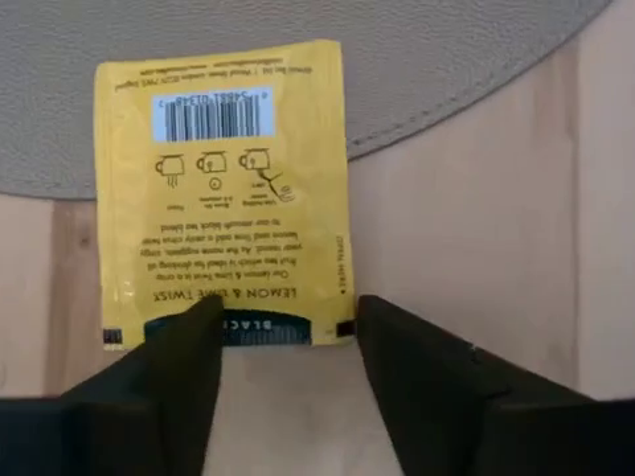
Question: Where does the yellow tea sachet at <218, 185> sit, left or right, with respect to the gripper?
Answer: left

